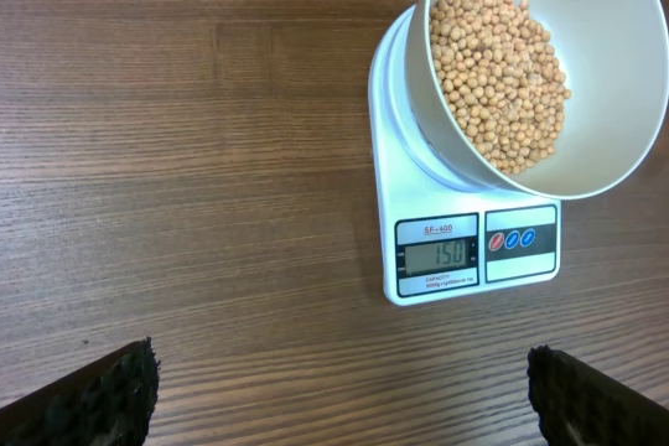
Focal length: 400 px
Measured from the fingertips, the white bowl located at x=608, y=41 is 28.6 centimeters away.
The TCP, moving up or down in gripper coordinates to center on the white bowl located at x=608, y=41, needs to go 6.5 centimeters up.
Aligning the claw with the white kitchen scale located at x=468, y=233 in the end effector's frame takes 8.5 centimeters to the right and 6.3 centimeters down.
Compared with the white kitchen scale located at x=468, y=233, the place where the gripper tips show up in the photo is lower.
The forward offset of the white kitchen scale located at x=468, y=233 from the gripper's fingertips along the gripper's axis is 19.0 centimeters.
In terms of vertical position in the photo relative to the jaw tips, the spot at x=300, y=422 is further down.
